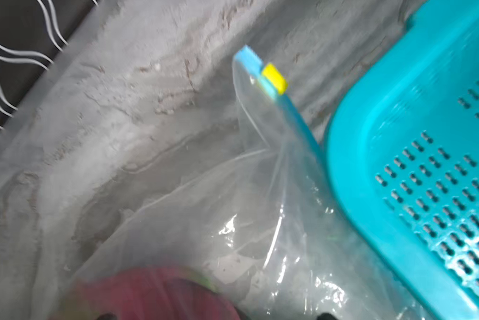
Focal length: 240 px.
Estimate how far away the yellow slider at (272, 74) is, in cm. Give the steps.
Physical size ≈ 1.4 cm
Edge pixels: (264, 66), (286, 89)
Apparent size = √((286 − 264)² + (89 − 66)²) = 32 px
Depth = focal length × physical size ÷ apparent size = 240 × 1.4 ÷ 32 = 10.5 cm
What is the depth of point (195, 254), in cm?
18.8
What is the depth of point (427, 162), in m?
0.17
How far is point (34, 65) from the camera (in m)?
0.23
